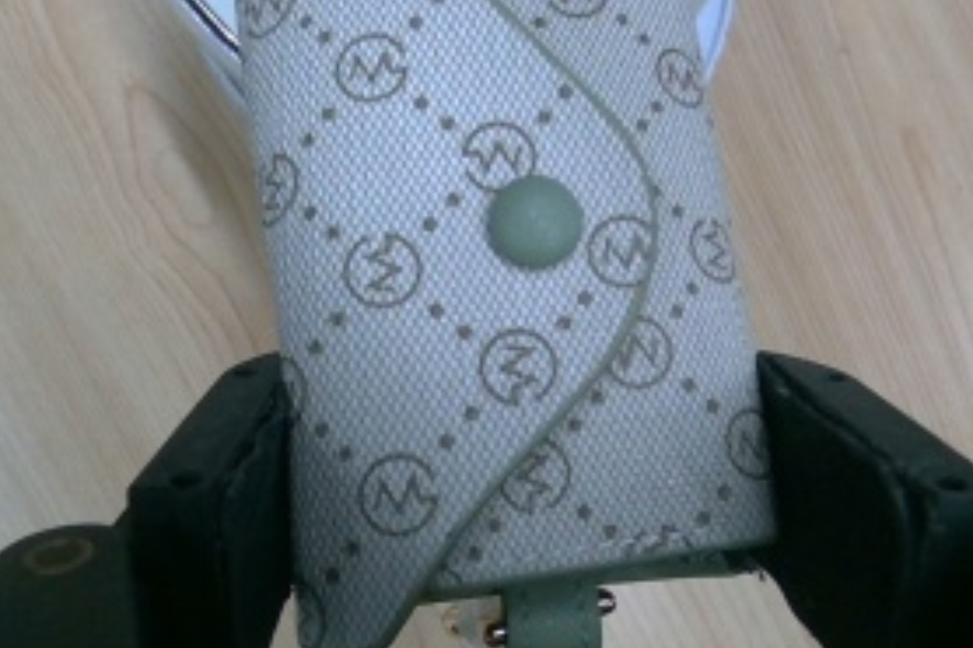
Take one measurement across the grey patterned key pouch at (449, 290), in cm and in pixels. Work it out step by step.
Physical span ≈ 5.3 cm
Edge pixels: (281, 307), (734, 262)
Apparent span = √((734 − 281)² + (307 − 262)²) = 455 px
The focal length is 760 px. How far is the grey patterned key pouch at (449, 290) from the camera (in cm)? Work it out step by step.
Depth = focal length × physical span / apparent span = 760 × 5.3 / 455 = 8.9 cm
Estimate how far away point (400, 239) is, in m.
0.084
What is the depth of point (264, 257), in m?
0.222
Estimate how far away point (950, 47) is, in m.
0.263
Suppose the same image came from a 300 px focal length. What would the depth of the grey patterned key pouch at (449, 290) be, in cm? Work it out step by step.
Depth = focal length × physical span / apparent span = 300 × 5.3 / 455 = 3.5 cm
